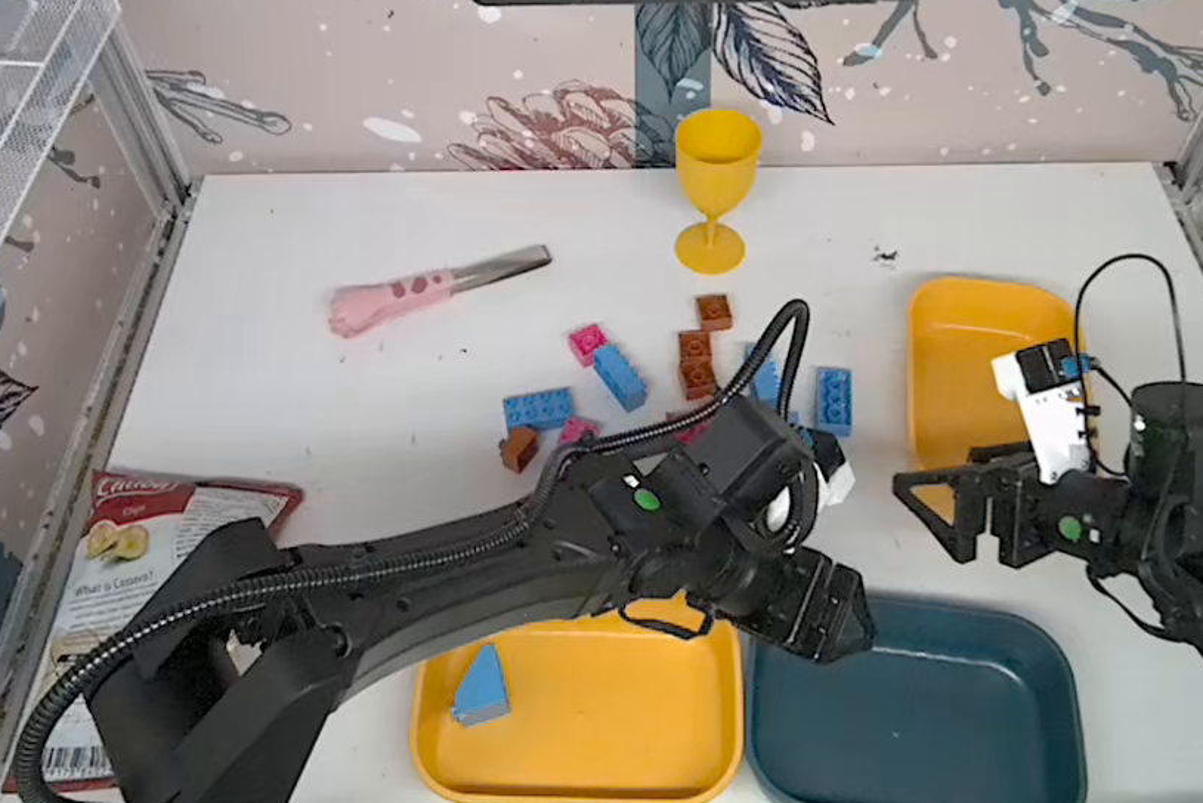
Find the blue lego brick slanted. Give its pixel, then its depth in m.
(482, 695), 0.844 m
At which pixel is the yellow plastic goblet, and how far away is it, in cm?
(713, 247), 118.1 cm
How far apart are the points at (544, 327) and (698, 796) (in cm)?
49.2
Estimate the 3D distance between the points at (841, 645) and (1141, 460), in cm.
22.9
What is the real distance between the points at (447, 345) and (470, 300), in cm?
6.3
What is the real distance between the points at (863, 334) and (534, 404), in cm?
34.9
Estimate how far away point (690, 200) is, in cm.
110.8
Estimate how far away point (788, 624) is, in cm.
70.0
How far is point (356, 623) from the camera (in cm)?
47.0
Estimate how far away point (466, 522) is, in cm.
54.5
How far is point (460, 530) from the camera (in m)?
0.538
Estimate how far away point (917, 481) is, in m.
0.763
